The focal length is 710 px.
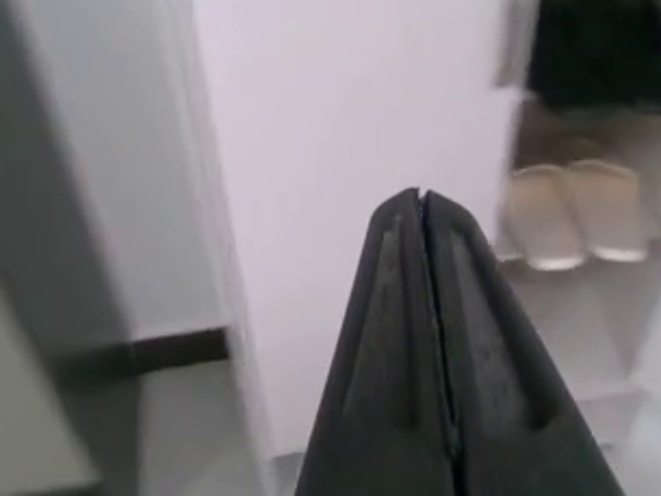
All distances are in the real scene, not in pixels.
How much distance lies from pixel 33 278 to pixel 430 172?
36.9cm

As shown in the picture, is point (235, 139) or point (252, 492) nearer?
point (235, 139)

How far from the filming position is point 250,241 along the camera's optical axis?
586mm

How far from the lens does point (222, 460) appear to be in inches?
36.99

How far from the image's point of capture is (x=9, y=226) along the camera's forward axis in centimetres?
60.5

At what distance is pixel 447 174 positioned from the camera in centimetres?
56.9

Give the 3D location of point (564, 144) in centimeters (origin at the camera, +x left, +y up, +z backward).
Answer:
(-28.2, 12.5, -83.6)

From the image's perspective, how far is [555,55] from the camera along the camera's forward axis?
0.63 m

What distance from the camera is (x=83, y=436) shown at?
737 millimetres

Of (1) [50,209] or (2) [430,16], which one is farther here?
(1) [50,209]

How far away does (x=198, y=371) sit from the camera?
1.02 metres

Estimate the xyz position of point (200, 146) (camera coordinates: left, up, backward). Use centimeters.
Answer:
(9.4, 7.4, -51.8)

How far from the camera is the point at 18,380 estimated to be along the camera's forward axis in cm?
65.3

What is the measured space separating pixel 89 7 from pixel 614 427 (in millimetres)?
774

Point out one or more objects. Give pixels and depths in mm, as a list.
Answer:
- white cabinet (347, 105): 514 mm
- white slippers (579, 209): 750 mm
- black slippers (607, 53): 629 mm

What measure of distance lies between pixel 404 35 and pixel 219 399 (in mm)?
657

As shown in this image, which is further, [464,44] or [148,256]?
[148,256]

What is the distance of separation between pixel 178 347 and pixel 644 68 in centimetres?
71.6
